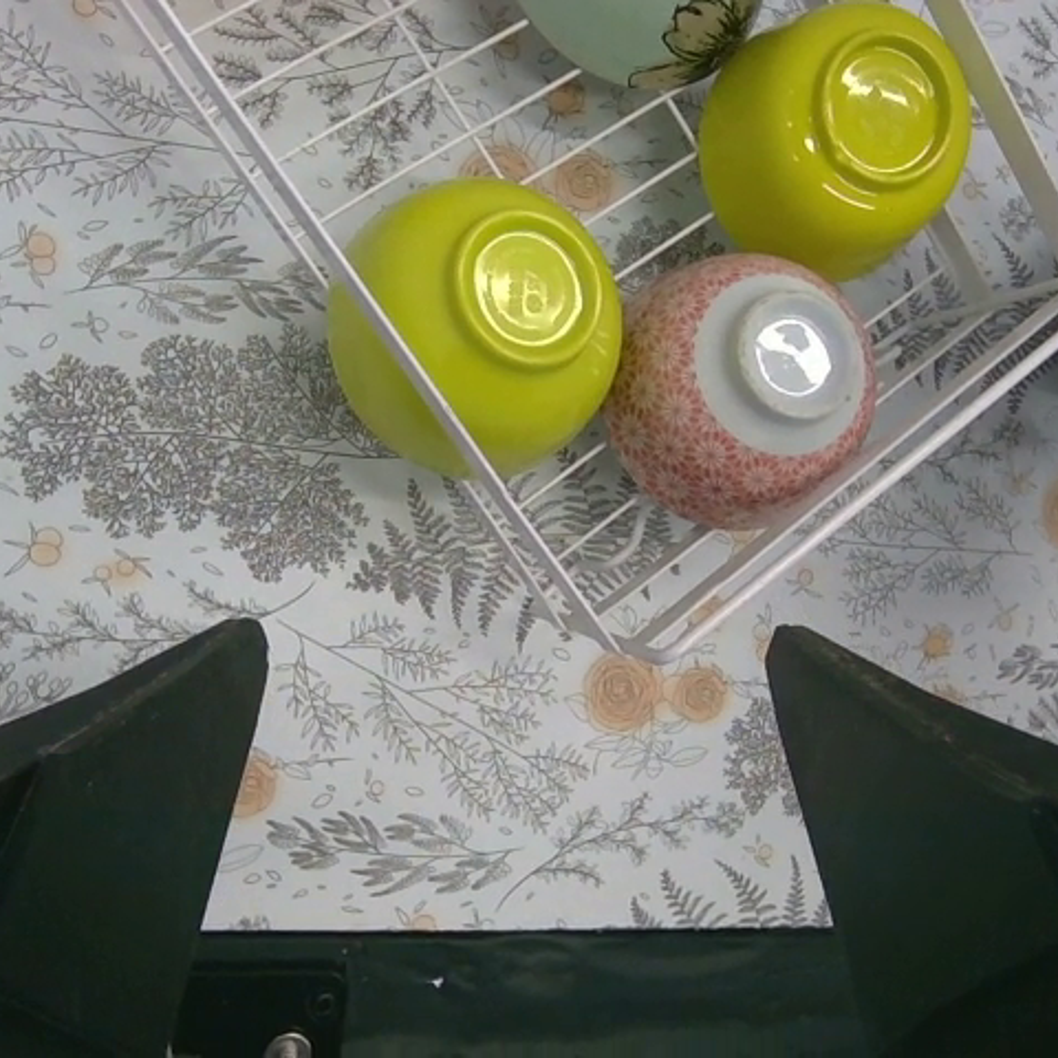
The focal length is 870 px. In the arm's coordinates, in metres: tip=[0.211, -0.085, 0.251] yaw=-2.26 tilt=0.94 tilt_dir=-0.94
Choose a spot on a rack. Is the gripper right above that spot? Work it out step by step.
Rack: at (948, 336)
Spot straight below the gripper: (344, 590)
Error right in the picture ≈ 0.314 m
Error up in the picture ≈ 0.134 m
Picture right, in the arm's axes = (cos(yaw), sin(yaw)) = (cos(-2.26), sin(-2.26)) = (-0.636, -0.772)
Picture up, in the arm's axes = (-sin(yaw), cos(yaw)) = (0.772, -0.636)
Move = error right · picture right + error up · picture up = 0.314 · (-0.636, -0.772) + 0.134 · (0.772, -0.636) = (-0.096, -0.328) m
New position = tip + move = (0.211, -0.085) + (-0.096, -0.328) = (0.115, -0.413) m
Distance to move = √((-0.096)² + (-0.328)²) = 0.342 m
Lined up (within 0.02 m)? 0.342 ≥ 0.02, so no
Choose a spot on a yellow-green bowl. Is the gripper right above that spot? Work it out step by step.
Yellow-green bowl: at (836, 120)
Spot straight below the gripper: (344, 590)
Error right in the picture ≈ 0.166 m
Error up in the picture ≈ 0.179 m
Picture right, in the arm's axes = (cos(yaw), sin(yaw)) = (cos(-2.26), sin(-2.26)) = (-0.636, -0.772)
Picture up, in the arm's axes = (-sin(yaw), cos(yaw)) = (0.772, -0.636)
Move = error right · picture right + error up · picture up = 0.166 · (-0.636, -0.772) + 0.179 · (0.772, -0.636) = (0.033, -0.242) m
New position = tip + move = (0.211, -0.085) + (0.033, -0.242) = (0.244, -0.327) m
Distance to move = √(0.033² + (-0.242)²) = 0.244 m
Lined up (within 0.02 m)? 0.244 ≥ 0.02, so no
